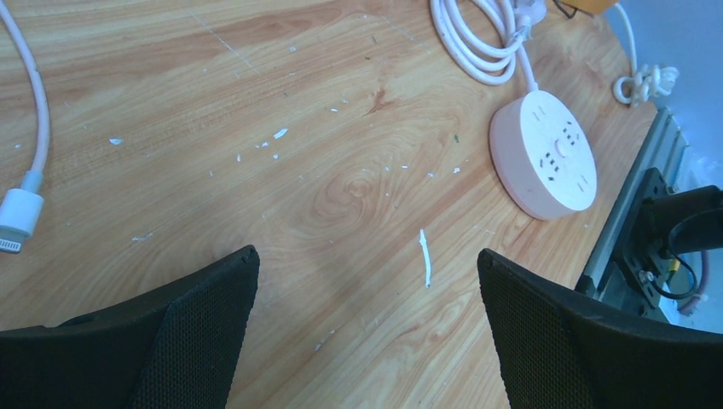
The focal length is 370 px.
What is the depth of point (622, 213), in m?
0.38
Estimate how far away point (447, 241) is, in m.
0.23
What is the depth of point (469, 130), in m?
0.28
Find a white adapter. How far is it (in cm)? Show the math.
Location: (543, 159)
Edges: (515, 102), (570, 212)
Size in the image = sqrt((570 - 515)^2 + (212 - 102)^2) = 123 px
Physical size: about 9.2 cm
Depth = focal length * physical size / size in the image = 370 * 9.2 / 123 = 27.7 cm
